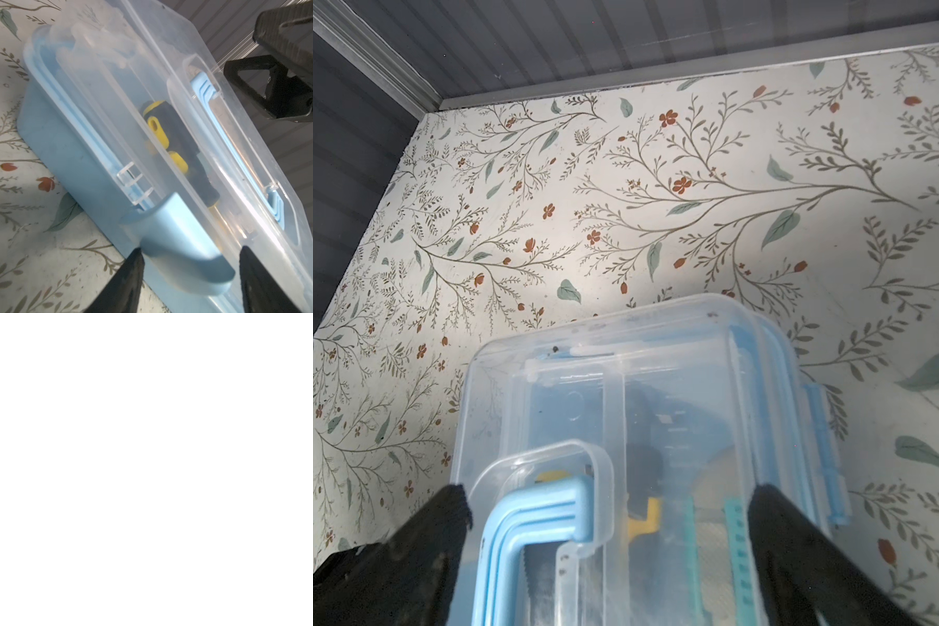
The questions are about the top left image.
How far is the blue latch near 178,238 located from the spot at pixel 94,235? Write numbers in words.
One hundred six millimetres
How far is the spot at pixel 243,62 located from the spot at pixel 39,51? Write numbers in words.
One hundred seventy-one millimetres
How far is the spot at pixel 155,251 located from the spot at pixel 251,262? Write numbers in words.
Forty-six millimetres
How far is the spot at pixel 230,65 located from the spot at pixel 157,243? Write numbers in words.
One hundred seventy-six millimetres
